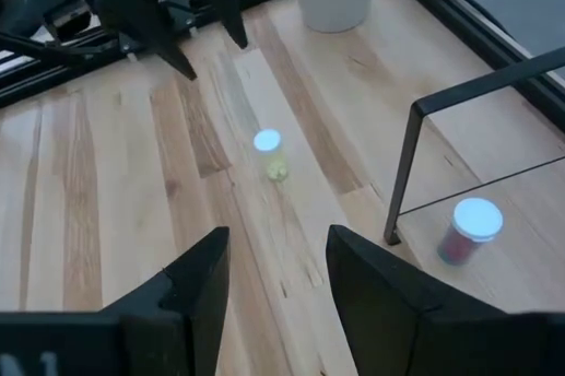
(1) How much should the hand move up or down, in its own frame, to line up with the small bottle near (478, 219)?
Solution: down by 4.2 cm
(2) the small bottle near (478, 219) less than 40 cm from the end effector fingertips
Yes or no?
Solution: yes
